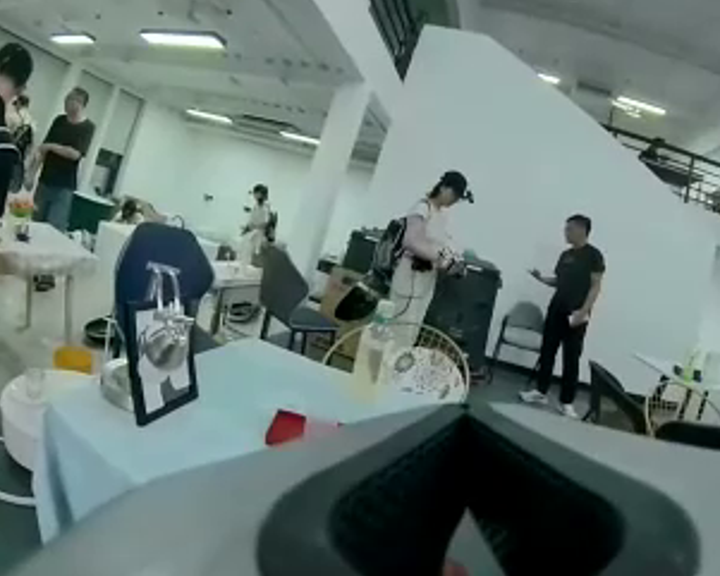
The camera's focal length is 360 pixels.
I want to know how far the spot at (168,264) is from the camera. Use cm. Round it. 149 cm
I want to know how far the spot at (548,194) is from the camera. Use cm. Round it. 311 cm
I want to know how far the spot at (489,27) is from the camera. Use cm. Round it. 545 cm
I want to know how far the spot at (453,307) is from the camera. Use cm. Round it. 287 cm
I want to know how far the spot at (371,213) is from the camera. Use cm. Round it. 364 cm
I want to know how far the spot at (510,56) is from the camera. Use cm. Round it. 314 cm
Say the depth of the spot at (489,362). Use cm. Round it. 326 cm
